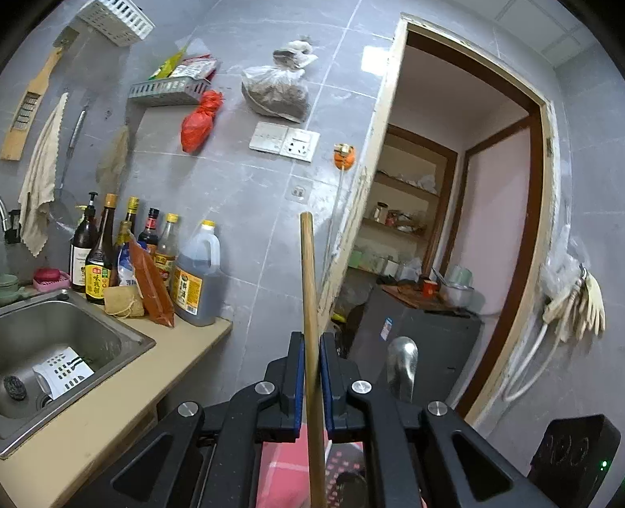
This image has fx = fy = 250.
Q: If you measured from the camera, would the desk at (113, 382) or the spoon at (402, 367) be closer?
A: the spoon
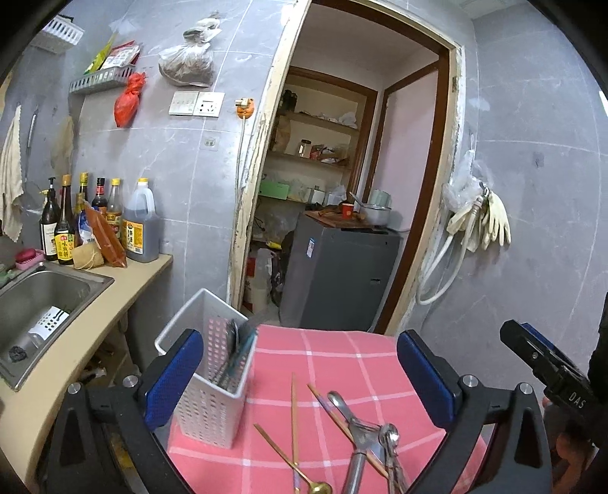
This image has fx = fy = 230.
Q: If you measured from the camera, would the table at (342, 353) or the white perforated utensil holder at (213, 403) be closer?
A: the white perforated utensil holder
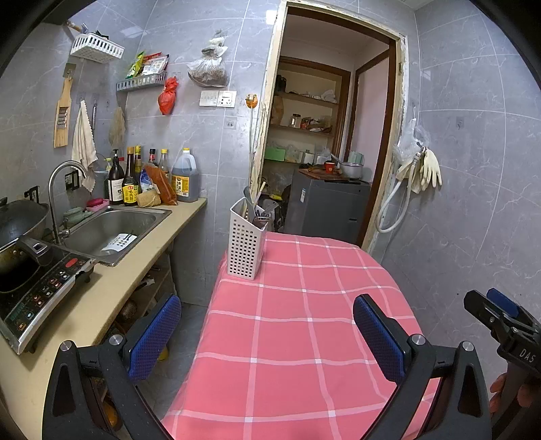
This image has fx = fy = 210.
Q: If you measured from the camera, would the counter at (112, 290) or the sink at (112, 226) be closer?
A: the counter
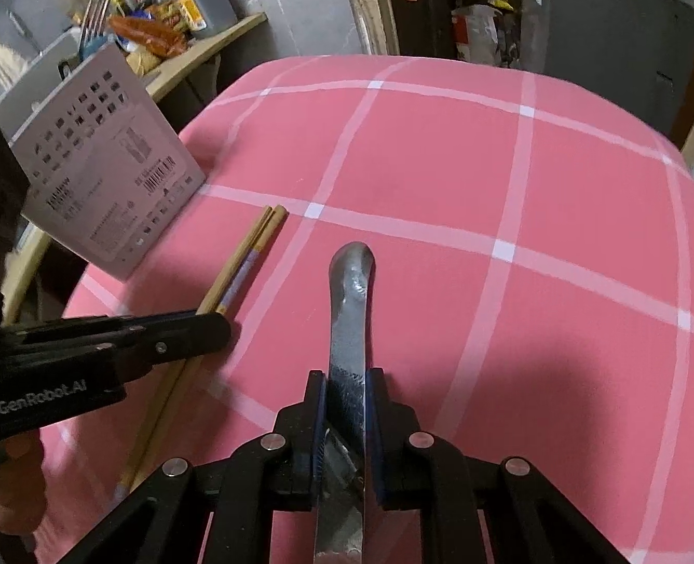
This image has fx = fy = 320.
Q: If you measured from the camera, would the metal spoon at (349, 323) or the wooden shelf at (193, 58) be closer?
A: the metal spoon
